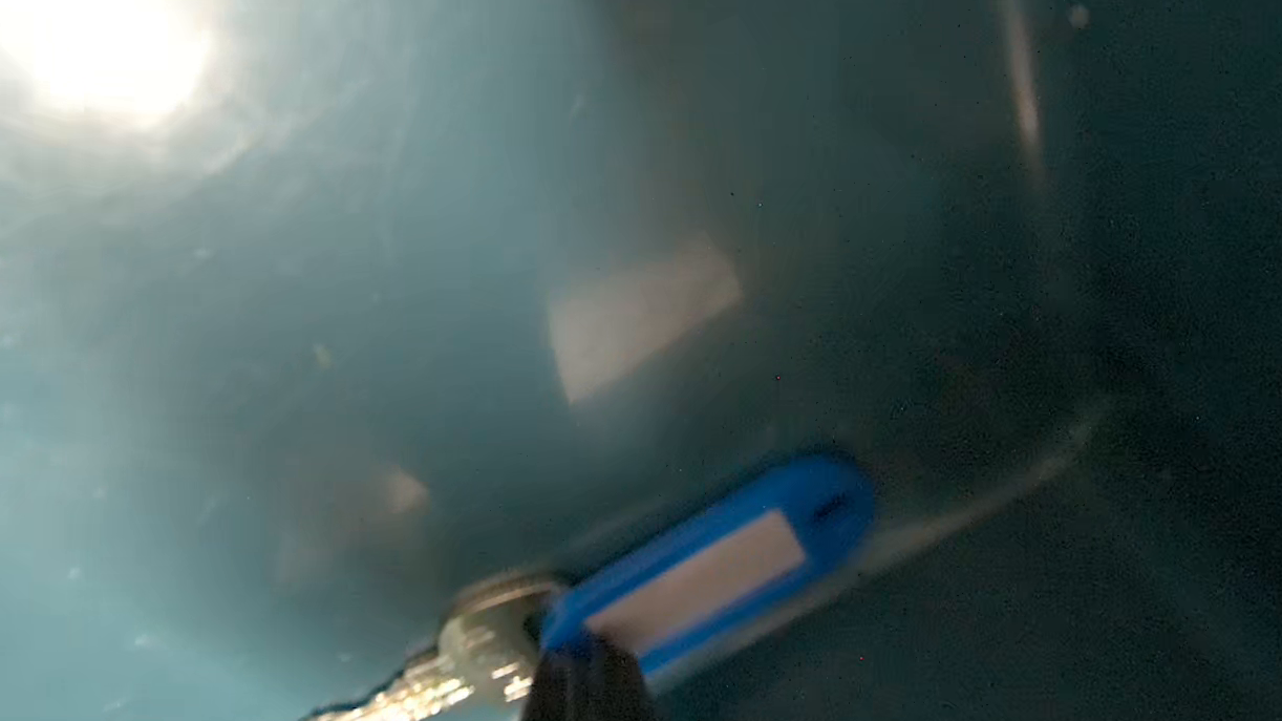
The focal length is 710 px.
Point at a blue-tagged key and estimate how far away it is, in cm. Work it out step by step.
Pixel: (741, 557)
Endpoints: (606, 637), (867, 481)
Span in pixels = √((867 − 606)² + (637 − 481)²) = 304 px
Actual span ≈ 4.0 cm
Distance from the camera = focal length × actual span / span in pixels = 710 × 4.0 / 304 = 9.3 cm
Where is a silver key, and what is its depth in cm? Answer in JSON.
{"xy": [482, 658], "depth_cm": 9.7}
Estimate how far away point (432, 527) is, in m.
0.086
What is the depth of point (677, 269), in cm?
7.5
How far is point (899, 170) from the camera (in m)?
0.073
